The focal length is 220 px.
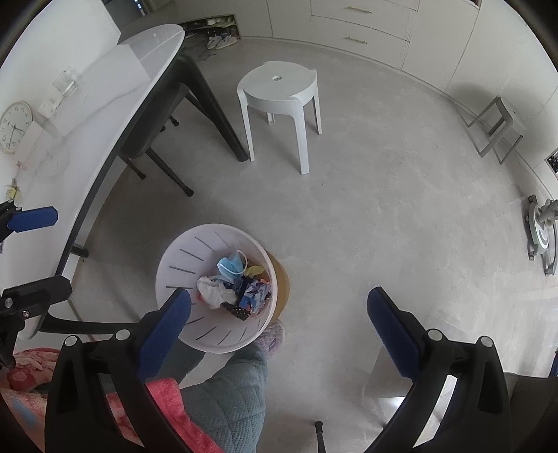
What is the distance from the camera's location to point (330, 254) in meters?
0.881

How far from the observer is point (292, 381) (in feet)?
2.473

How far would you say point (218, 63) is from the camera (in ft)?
4.627

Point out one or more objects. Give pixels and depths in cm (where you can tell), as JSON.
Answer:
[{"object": "desk", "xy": [104, 87]}, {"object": "bin", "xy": [181, 258], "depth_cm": 44.6}]

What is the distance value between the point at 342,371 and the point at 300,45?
2.305 metres

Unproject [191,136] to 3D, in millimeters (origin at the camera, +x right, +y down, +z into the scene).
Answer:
(-533, -581, 1164)

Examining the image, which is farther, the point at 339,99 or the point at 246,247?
the point at 339,99

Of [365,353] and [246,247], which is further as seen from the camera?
[365,353]

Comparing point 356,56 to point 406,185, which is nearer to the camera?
point 406,185

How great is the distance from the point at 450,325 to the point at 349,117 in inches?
48.88

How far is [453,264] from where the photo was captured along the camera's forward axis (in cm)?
78.6

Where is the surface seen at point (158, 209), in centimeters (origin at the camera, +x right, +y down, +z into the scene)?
(-65.0, -11.6, 104.8)

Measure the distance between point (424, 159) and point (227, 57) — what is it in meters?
1.781

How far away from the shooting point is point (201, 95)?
59.9 cm

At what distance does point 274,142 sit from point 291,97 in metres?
0.460

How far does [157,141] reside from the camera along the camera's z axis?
1200 millimetres

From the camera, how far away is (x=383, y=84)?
3.741 feet

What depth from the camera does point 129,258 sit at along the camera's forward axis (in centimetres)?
99.5
